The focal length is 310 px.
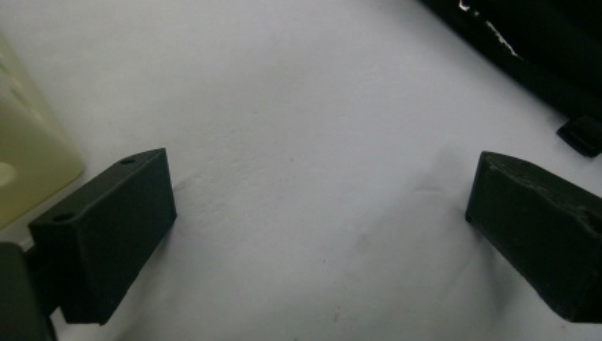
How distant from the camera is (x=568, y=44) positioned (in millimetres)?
110

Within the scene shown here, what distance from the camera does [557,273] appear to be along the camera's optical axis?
0.199ft

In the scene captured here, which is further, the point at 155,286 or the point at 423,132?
the point at 423,132

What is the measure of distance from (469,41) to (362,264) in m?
0.106

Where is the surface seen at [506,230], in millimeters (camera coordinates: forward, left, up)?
(73, -49, -14)

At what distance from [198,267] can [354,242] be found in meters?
0.047

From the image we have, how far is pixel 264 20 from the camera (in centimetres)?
13.1

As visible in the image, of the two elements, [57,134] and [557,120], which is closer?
[57,134]

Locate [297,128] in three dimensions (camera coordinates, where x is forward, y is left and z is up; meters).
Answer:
(0.110, 0.001, 0.015)

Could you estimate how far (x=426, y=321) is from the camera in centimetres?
8.6

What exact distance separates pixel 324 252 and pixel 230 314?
3.2 centimetres

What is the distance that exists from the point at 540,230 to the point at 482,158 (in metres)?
0.023

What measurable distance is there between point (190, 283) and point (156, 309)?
0.011m

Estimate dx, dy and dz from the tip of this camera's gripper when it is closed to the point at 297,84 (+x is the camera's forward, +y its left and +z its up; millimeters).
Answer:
(6, 11, 35)

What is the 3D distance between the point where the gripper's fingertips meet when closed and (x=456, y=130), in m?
0.050

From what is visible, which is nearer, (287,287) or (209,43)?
(287,287)

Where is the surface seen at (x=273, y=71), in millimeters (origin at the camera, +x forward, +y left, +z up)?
(120, 11, 39)

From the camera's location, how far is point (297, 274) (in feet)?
0.295

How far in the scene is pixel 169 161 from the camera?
0.341 ft

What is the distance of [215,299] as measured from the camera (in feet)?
0.284

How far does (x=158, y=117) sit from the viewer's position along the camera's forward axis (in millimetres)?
111

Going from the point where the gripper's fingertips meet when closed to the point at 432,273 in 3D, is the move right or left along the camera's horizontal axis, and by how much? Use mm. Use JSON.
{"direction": "right", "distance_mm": 29}

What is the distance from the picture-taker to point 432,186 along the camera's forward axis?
10.2 centimetres

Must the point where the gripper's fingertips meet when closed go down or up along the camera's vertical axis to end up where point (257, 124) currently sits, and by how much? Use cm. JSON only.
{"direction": "up", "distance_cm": 1.9}
